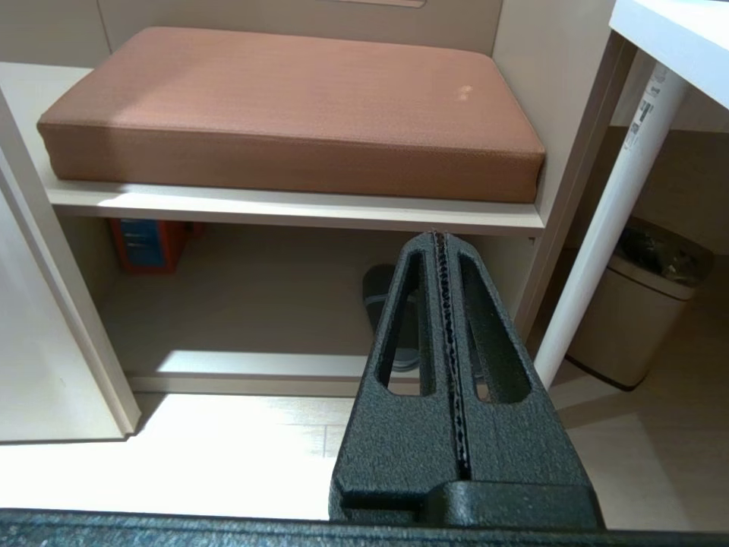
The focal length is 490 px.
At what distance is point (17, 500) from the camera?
76.9cm

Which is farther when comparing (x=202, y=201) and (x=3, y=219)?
(x=202, y=201)

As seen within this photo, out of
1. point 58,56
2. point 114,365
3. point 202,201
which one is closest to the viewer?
point 202,201

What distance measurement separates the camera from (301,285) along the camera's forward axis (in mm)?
1056

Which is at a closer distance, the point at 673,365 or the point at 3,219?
the point at 3,219

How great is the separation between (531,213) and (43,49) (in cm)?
96.3

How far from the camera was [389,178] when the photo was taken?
0.678m

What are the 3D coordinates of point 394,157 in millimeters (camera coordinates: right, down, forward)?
(41, -156, 659)

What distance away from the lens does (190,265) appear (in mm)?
1084

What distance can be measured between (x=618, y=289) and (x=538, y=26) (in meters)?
0.458

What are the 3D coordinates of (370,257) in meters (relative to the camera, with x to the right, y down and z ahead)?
(0.014, -0.036, 1.127)

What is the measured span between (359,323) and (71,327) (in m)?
0.498

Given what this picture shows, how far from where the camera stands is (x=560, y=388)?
95.5cm

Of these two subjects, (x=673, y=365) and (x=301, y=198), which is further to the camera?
(x=673, y=365)

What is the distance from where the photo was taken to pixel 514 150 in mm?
655

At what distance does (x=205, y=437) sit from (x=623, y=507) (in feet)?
2.356

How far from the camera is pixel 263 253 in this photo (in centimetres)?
112.1

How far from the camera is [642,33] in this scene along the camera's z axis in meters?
0.436

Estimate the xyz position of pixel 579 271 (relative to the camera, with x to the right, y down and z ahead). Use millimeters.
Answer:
(282, -3, 626)

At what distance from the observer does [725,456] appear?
2.830 ft

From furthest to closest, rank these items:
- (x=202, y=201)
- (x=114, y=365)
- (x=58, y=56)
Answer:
(x=58, y=56) > (x=114, y=365) > (x=202, y=201)

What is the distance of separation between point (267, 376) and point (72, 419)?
1.019ft

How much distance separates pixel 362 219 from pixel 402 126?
0.141 meters
